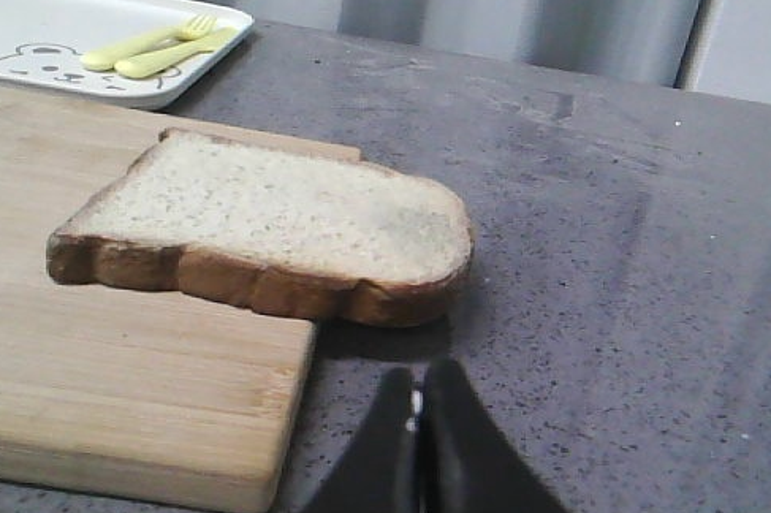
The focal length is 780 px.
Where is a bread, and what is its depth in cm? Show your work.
Location: (273, 228)
Opposite edges: (87, 201), (471, 260)
Size in the image = √((471 - 87)² + (260 - 201)²) = 389 px
Physical size ≈ 13.7 cm
Distance from the camera = focal length × physical size / size in the image = 780 × 13.7 / 389 = 27.5 cm
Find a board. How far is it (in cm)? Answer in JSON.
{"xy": [54, 371], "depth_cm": 21.6}
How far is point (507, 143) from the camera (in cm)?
51.3
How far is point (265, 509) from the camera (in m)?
0.201
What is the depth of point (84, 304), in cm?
24.6
